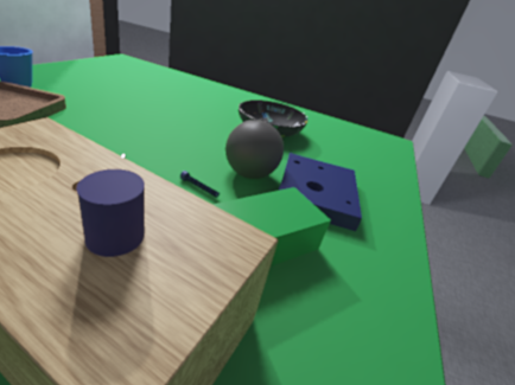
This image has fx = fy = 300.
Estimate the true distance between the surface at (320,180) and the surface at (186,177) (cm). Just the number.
13.0
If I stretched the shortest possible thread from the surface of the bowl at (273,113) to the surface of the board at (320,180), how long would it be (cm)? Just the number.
4.7
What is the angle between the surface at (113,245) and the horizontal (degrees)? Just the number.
90
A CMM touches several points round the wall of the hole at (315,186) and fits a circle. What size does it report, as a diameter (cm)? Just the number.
1.7
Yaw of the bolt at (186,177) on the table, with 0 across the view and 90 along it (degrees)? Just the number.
33
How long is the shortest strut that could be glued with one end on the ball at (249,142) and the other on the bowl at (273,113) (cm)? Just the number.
5.4
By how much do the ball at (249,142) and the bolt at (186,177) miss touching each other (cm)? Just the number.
3.1
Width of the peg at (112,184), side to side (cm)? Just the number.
2.3
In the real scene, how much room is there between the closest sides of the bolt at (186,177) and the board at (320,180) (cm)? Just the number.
4.9
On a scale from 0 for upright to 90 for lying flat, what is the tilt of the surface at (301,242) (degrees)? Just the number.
0
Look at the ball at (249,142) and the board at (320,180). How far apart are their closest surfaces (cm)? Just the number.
0.8
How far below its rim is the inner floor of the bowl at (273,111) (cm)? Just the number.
2.5
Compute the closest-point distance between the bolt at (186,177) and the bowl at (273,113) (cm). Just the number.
12.9
